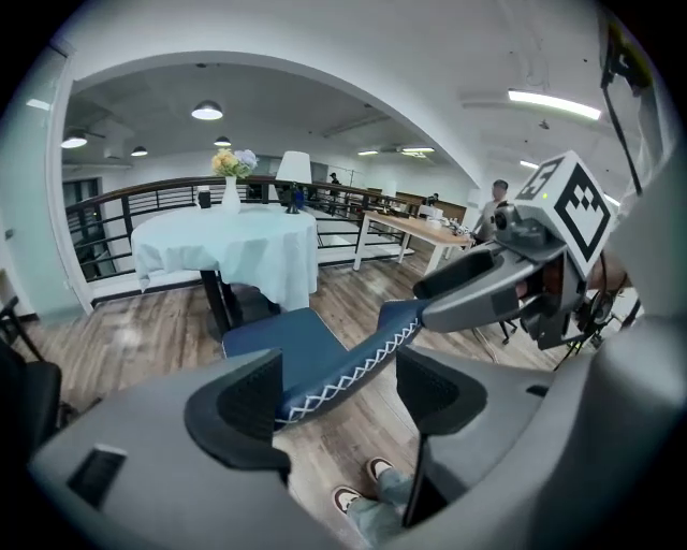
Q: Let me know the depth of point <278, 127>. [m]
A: 4.17 m
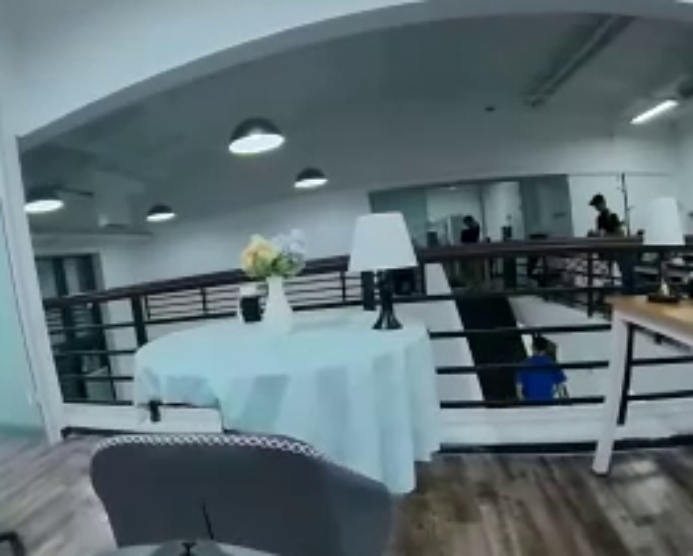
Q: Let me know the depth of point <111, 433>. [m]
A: 2.11 m
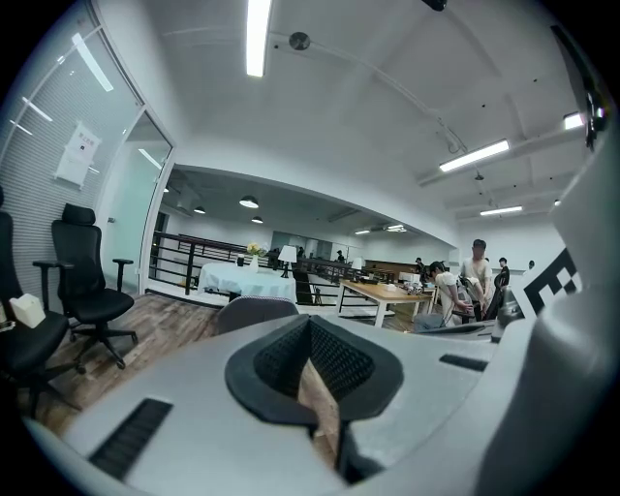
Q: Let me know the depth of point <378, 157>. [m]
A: 2.99 m
